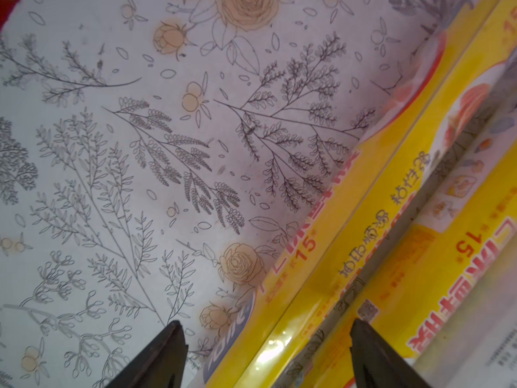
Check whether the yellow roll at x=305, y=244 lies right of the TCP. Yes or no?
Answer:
Yes
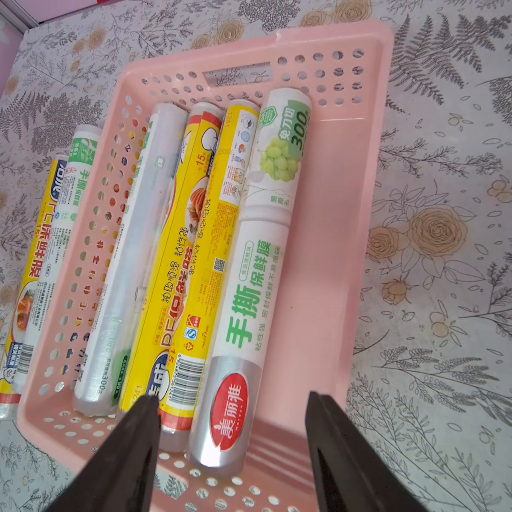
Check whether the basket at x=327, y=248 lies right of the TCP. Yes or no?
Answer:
Yes
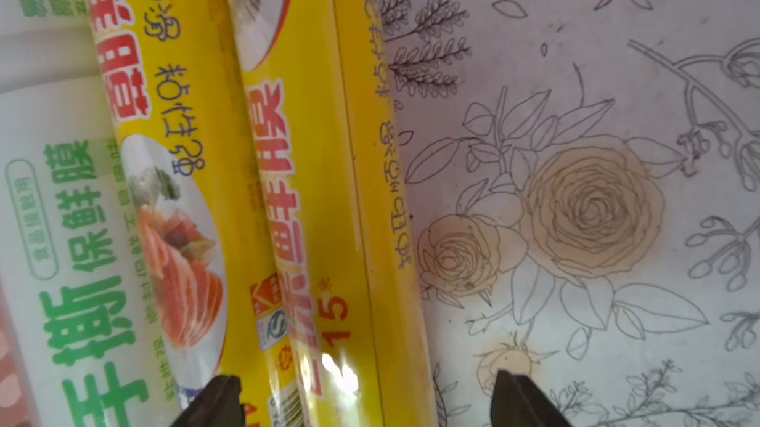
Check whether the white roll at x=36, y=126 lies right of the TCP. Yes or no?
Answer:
No
